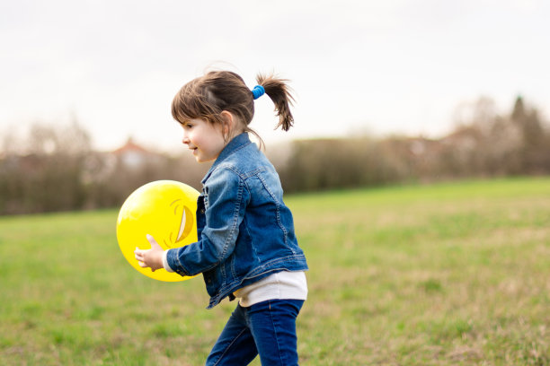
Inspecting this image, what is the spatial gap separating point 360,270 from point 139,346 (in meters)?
3.67

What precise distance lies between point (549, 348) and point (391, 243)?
19.3 feet

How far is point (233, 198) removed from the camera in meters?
2.10

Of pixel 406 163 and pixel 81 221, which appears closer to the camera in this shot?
pixel 81 221

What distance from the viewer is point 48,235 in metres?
13.5

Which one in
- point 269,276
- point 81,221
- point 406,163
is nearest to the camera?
point 269,276

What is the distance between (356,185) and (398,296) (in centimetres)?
3873

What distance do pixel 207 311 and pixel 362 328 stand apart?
5.61 ft

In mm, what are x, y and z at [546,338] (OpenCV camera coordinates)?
(1965, 1127, 3545)

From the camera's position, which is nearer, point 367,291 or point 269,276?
point 269,276

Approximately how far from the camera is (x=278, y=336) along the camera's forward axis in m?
2.15

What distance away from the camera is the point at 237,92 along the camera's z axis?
230 cm

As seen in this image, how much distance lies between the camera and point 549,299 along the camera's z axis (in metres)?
4.58

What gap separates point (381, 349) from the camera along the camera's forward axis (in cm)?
367

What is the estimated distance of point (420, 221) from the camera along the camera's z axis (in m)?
12.1

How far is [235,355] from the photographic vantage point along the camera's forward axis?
2447mm

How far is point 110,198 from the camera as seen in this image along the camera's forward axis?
116 ft

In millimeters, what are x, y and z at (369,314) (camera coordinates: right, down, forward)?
(924, 1284, 4781)

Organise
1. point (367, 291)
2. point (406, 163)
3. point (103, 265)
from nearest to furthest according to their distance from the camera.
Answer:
point (367, 291) < point (103, 265) < point (406, 163)

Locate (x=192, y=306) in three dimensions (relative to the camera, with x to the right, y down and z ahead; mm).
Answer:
(-911, 1369, 5434)

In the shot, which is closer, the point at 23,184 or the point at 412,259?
the point at 412,259

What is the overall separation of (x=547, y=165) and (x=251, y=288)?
5002 cm

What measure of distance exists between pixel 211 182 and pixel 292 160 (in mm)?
39026
